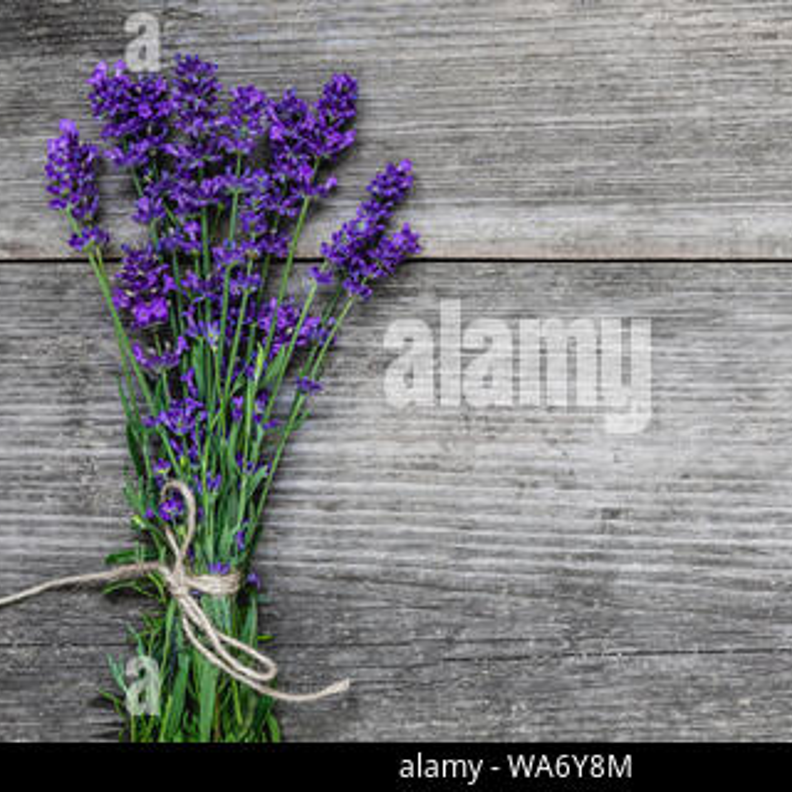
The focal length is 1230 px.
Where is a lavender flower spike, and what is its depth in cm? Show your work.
Position in the image: (75, 184)
Endpoints: (63, 122), (87, 246)
Size in pixels = √((87 - 63)² + (246 - 122)²) = 126 px
True size ≈ 4.5 cm
Depth = focal length × true size / size in pixels = 1230 × 4.5 / 126 = 43.9 cm
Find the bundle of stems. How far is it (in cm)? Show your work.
Position in the image: (216, 335)
Endpoints: (196, 736), (211, 68)
Size in pixels = √((211 - 196)² + (736 - 68)²) = 668 px
True size ≈ 23.8 cm
Depth = focal length × true size / size in pixels = 1230 × 23.8 / 668 = 43.8 cm
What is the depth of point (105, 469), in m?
0.456
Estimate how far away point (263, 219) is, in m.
0.441
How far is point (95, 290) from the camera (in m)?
0.462
